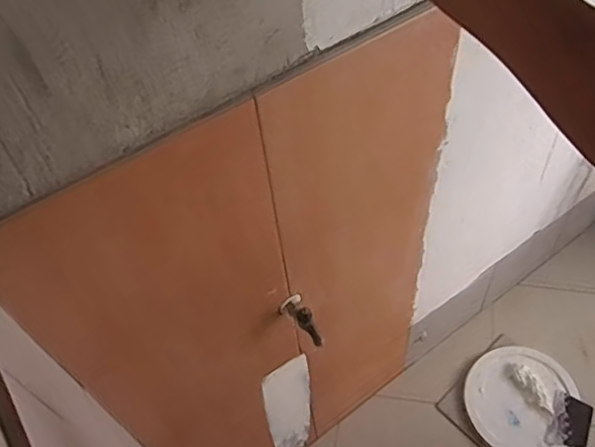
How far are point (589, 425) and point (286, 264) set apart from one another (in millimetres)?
1221

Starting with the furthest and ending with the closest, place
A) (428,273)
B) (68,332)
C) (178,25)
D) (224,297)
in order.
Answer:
(428,273) > (224,297) > (68,332) > (178,25)

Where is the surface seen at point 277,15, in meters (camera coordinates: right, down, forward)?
(-0.018, -0.197, 0.567)

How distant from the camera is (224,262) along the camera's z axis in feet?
2.623

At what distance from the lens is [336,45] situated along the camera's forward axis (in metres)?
0.640

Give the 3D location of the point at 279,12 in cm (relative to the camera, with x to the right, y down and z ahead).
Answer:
(-1.6, -20.0, 56.6)

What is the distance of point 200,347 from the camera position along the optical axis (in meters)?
0.927

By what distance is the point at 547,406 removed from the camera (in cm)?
166.0

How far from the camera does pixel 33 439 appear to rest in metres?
0.416

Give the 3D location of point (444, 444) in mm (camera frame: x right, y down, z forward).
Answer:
(421, 629, 1635)

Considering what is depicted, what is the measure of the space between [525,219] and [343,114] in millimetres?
1054

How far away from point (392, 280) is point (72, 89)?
2.740 feet

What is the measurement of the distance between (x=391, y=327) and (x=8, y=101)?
1.082 meters

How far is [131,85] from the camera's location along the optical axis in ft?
1.718

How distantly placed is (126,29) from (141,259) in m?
0.316

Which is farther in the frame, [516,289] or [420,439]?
[516,289]

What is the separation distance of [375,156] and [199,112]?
1.069 ft

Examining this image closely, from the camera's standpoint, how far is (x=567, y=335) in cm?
182.5

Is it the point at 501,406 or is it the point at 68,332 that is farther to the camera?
the point at 501,406

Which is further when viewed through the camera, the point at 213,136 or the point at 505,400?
the point at 505,400

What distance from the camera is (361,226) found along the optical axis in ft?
3.183

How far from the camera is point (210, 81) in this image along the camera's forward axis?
570 millimetres

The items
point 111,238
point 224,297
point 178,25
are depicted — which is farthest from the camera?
point 224,297
